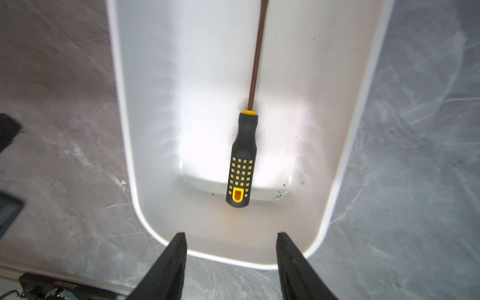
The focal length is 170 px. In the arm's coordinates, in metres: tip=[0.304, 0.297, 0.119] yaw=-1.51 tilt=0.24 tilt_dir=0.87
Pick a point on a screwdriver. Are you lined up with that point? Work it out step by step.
Screwdriver: pixel (244, 148)
Spot straight below the gripper: (246, 175)
Error right in the picture ≈ -0.003 m
Error up in the picture ≈ 0.025 m
Picture right, in the arm's axes = (cos(yaw), sin(yaw)) = (cos(-1.51), sin(-1.51)) = (0.061, -0.998)
Picture up, in the arm's axes = (-sin(yaw), cos(yaw)) = (0.998, 0.061)
Move = error right × picture right + error up × picture up = -0.003 × (0.061, -0.998) + 0.025 × (0.998, 0.061) = (0.025, 0.005) m
Target = tip + move = (0.304, 0.297) + (0.025, 0.005) = (0.329, 0.302) m
Length of the move = √(0.025² + 0.005²) = 0.025 m
Lined up (within 0.02 m)? 0.025 ≥ 0.02, so no
